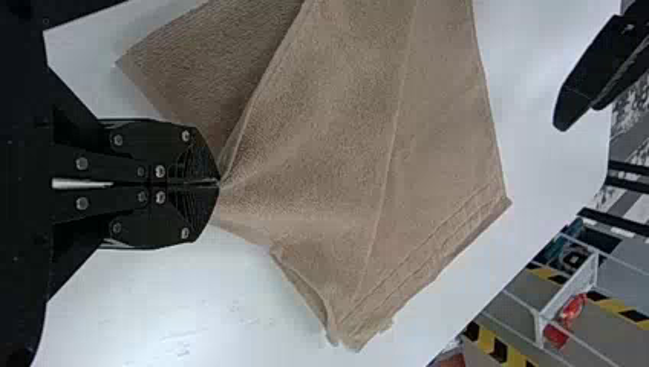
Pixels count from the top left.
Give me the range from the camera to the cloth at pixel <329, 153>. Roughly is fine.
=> It's about 32 centimeters away.
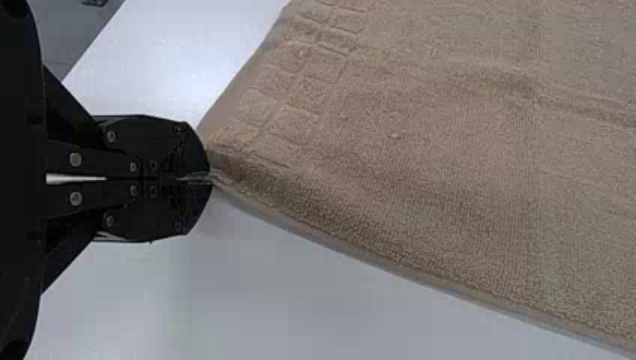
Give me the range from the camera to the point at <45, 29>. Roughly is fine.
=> It's about 151 centimeters away.
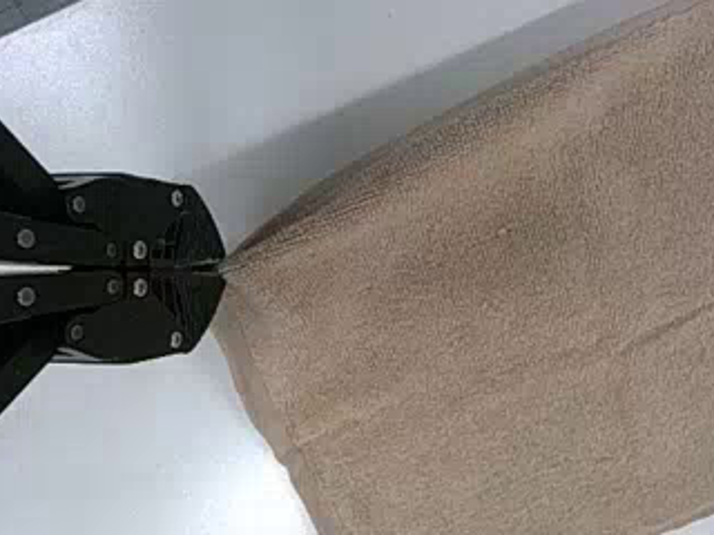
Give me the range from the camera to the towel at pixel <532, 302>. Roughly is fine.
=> It's about 28 centimeters away.
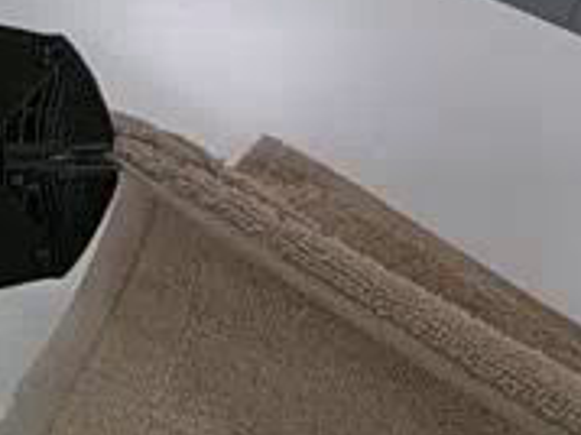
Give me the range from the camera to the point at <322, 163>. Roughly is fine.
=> It's about 30 centimeters away.
